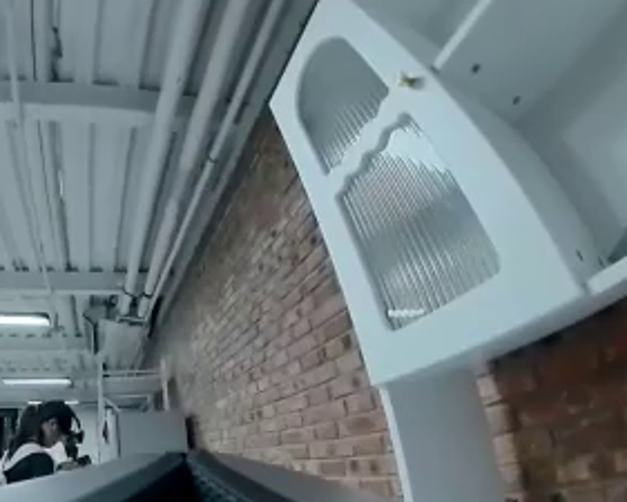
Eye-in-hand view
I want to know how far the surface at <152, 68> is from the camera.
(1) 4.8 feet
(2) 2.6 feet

1

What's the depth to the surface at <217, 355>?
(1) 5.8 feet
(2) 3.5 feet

1

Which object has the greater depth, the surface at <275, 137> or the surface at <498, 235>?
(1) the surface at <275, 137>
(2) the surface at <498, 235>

1

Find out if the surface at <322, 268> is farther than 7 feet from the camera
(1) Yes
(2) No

2

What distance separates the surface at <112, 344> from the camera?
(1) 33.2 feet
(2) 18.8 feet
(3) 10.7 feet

3

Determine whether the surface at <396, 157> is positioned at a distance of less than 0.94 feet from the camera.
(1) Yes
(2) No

2

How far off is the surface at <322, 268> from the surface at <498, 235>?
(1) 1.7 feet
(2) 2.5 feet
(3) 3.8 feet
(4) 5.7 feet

2

